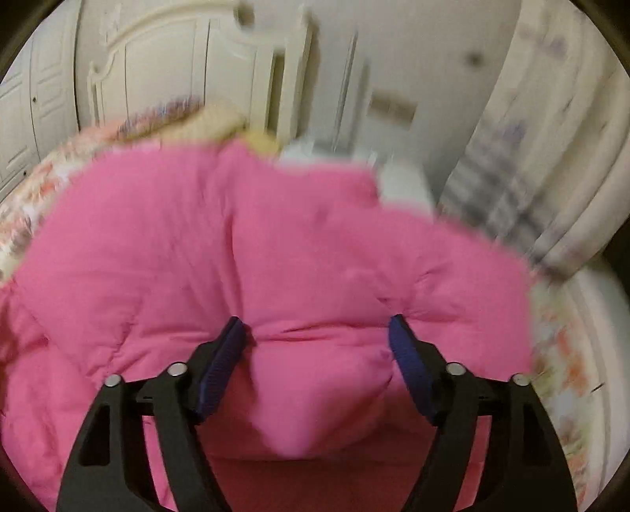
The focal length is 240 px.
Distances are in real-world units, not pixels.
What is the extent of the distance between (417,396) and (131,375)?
119 millimetres

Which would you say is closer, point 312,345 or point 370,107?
point 312,345

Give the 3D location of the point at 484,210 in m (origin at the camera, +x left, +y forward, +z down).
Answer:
(-0.484, 0.574, -0.147)

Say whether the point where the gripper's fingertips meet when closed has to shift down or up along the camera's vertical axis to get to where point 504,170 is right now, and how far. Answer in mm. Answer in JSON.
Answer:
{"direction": "up", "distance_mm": 288}

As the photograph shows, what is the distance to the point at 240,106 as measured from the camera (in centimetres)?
83.5

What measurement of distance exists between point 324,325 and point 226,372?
4.8 cm

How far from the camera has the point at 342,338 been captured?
0.104 m

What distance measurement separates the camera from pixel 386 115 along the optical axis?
2.564 feet

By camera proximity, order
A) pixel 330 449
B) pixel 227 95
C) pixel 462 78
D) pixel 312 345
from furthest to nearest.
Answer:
pixel 227 95 → pixel 462 78 → pixel 312 345 → pixel 330 449

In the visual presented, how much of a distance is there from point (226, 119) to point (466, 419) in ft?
3.349

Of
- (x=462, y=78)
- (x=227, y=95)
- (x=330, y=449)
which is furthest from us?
(x=227, y=95)

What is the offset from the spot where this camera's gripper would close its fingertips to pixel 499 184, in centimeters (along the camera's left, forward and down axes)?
(-50.9, 38.6, -25.1)

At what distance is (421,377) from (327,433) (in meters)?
0.041

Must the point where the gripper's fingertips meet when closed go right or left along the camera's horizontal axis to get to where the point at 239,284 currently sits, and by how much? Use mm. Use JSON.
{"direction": "left", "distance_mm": 40}

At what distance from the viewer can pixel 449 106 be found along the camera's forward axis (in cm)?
67.7

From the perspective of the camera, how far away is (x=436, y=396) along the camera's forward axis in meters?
0.062

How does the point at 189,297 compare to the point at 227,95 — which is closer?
the point at 189,297

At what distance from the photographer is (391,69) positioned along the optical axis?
65.0 centimetres

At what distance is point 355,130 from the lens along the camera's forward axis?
854mm

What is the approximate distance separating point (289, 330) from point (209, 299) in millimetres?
43

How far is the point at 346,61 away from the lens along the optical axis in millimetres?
644

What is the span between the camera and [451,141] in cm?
76.9

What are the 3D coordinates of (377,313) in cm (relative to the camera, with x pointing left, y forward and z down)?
(-3.0, 11.5, 2.5)

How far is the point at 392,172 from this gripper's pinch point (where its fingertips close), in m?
0.782

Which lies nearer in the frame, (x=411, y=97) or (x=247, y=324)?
(x=247, y=324)

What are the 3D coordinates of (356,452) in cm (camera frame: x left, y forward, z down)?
(-1.7, 8.0, 8.2)

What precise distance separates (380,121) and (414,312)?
0.908 meters
